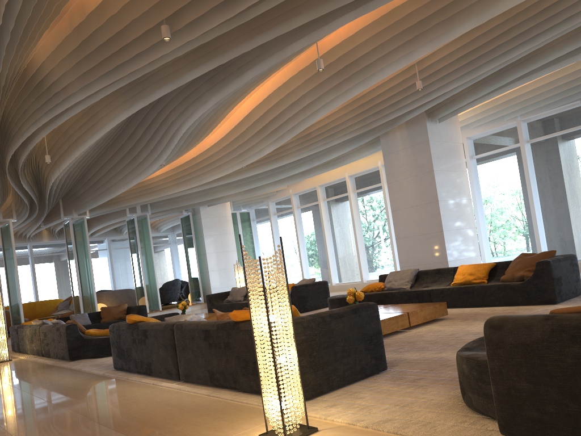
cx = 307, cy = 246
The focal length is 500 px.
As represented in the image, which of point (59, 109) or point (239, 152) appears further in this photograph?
point (239, 152)

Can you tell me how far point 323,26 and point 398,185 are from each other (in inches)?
225

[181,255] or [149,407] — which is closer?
[149,407]

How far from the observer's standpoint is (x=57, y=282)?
70.1ft

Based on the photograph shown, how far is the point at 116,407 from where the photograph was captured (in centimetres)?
428

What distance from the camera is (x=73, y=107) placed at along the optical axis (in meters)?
6.96

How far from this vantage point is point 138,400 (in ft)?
14.5

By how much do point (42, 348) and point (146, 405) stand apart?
5892 millimetres

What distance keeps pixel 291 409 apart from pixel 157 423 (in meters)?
1.26

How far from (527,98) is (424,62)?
388 cm

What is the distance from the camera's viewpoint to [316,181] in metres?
16.5

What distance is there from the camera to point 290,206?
58.9 ft

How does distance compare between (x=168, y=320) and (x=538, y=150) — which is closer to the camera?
(x=168, y=320)

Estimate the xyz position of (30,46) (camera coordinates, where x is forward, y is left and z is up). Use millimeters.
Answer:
(5637, 3103, 2248)

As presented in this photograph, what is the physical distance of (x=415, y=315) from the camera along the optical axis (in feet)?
20.0

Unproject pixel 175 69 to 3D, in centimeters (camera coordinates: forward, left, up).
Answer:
(641, 169, 226)

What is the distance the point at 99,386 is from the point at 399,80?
6.60 metres

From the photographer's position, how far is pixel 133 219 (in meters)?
16.5

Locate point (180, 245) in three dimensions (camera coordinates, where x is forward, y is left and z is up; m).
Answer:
(24.59, 6.25, 0.07)

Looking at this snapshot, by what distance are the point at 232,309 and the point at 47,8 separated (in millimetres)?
8007

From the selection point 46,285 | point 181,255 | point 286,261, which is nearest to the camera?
point 286,261

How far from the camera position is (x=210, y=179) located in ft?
42.9

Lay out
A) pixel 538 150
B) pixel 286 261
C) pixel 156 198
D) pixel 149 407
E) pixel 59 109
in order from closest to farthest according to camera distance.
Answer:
pixel 149 407
pixel 59 109
pixel 538 150
pixel 156 198
pixel 286 261
